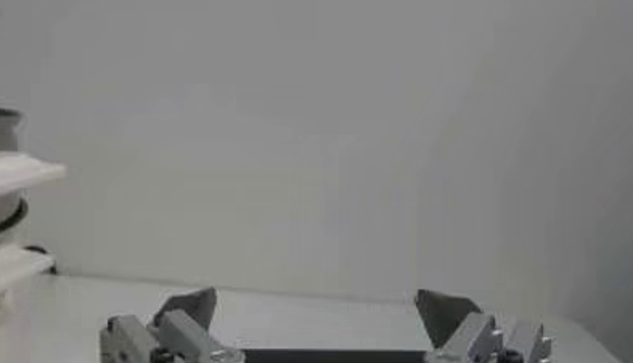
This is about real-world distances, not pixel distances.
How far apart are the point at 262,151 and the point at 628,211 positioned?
1.377 ft

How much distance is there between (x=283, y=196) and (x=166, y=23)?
9.59 inches

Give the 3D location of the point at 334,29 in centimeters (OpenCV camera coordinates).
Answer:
(2.0, -17.0, 58.7)

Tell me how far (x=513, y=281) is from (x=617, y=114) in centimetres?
21.8

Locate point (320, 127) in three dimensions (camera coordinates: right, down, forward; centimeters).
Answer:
(0.4, -6.2, 60.6)

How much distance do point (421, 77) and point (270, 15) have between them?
0.184m

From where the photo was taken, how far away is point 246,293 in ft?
2.113

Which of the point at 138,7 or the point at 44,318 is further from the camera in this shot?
the point at 138,7

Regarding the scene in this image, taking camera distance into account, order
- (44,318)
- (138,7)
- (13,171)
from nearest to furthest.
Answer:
(13,171) < (44,318) < (138,7)

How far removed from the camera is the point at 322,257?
63.1 cm

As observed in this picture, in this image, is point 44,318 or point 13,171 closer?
point 13,171

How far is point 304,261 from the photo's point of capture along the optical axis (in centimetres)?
63.3

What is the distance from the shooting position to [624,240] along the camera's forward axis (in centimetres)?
60.9

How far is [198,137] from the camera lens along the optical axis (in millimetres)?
617

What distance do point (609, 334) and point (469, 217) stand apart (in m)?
0.218

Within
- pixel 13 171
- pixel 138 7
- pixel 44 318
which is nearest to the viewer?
pixel 13 171

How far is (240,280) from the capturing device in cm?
64.3

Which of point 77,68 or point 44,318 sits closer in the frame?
point 44,318

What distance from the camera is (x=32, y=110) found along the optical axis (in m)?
0.628

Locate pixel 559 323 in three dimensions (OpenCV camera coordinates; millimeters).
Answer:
(285, 167, 630)

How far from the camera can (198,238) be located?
0.637 metres

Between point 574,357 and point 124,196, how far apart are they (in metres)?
0.534

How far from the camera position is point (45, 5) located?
0.609 meters
